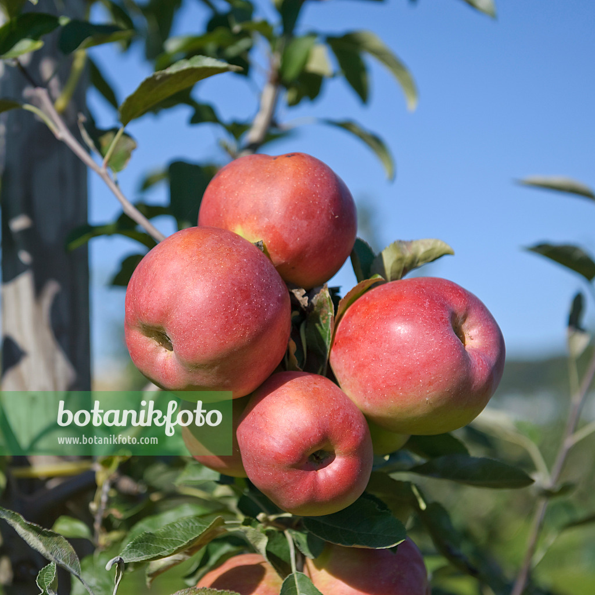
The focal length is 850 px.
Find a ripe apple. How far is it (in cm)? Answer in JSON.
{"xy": [206, 313], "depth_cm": 35.3}
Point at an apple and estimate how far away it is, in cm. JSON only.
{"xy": [419, 355], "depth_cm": 36.8}
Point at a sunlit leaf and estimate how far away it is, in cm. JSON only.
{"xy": [169, 84], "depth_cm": 44.6}
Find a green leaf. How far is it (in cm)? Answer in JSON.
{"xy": [474, 472], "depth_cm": 43.6}
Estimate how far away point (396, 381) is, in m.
0.37
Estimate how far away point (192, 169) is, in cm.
53.9
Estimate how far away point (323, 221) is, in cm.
40.1
